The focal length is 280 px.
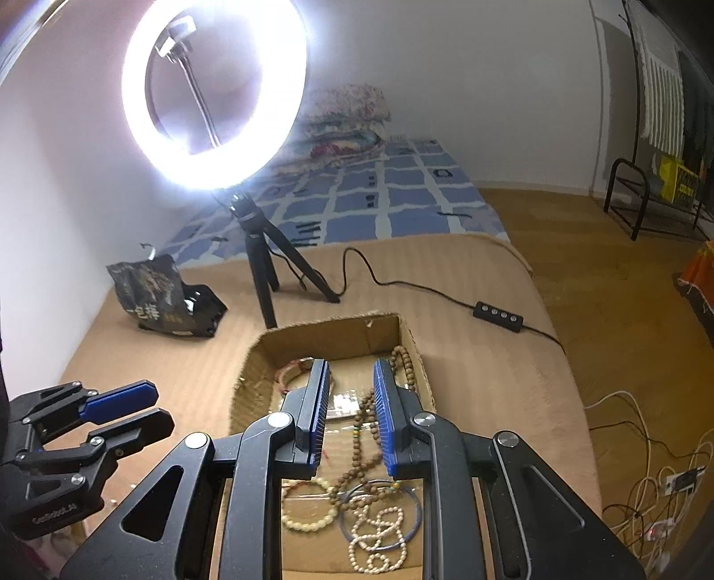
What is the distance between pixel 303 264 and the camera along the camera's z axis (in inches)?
14.34

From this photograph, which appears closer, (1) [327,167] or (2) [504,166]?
(1) [327,167]

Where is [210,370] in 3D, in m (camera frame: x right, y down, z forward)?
(-0.201, 0.105, 0.344)

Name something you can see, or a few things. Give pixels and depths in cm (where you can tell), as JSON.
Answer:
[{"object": "white bead strand", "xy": [379, 535]}, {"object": "thin reddish bracelet", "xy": [290, 372]}, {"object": "blue ring-shaped cord", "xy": [419, 513]}, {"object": "small black tripod", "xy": [263, 272], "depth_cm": 32.8}]

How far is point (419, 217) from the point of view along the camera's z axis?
577 mm

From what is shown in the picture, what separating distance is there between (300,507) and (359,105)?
3.426 ft

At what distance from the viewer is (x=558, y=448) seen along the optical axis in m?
0.189

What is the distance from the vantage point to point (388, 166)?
0.913m

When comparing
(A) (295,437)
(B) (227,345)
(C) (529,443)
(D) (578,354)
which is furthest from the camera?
(D) (578,354)

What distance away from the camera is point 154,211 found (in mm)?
731

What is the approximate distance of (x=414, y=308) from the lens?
14.60 inches

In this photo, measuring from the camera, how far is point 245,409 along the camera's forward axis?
0.243m

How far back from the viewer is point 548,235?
100.8cm

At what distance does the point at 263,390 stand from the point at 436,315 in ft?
0.778

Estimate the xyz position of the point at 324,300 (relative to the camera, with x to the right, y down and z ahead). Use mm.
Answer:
(-41, 6, 416)

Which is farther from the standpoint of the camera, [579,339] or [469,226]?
[579,339]

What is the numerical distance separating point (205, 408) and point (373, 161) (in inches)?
38.74

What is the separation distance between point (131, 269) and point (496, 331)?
56.3 cm
